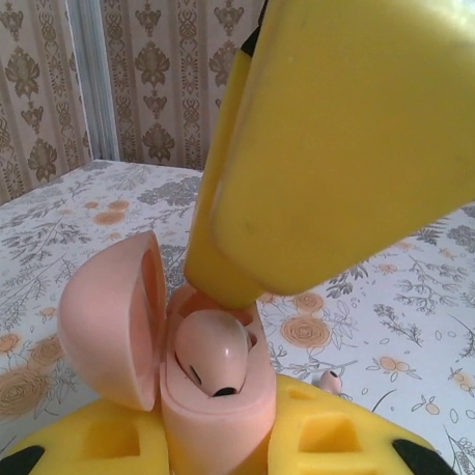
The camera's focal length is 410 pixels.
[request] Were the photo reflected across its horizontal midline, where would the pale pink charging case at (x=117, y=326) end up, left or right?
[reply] left
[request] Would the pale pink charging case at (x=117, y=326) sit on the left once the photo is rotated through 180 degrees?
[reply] no
